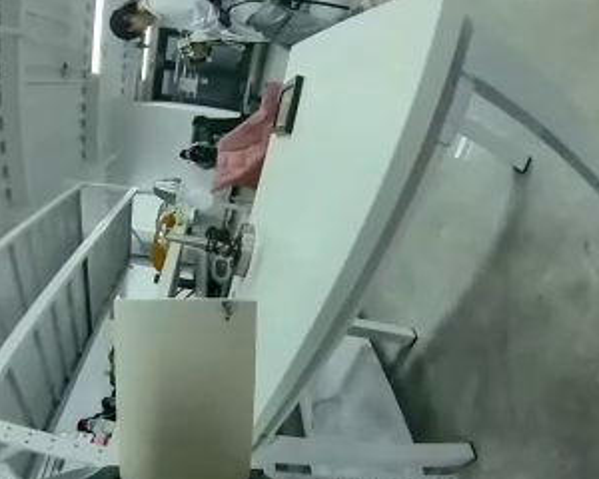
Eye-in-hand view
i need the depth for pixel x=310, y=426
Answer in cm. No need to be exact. 120 centimeters
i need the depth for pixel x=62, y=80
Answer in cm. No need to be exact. 276 centimeters
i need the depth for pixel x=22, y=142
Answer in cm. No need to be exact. 196 centimeters
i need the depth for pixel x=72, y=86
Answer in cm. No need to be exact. 303 centimeters
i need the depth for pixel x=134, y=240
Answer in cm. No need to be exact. 207 centimeters
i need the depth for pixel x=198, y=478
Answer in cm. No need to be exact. 7 centimeters
